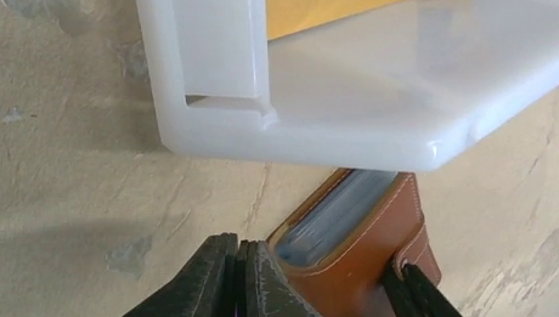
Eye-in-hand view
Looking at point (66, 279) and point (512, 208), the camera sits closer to point (66, 279).
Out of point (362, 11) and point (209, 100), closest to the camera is point (209, 100).
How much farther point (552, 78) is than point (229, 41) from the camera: 3.3 cm.
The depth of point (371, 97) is 13.3 cm.
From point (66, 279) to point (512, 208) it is 35.3 cm.
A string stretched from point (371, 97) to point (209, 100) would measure 4.1 cm.
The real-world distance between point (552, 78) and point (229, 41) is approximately 9.5 cm.
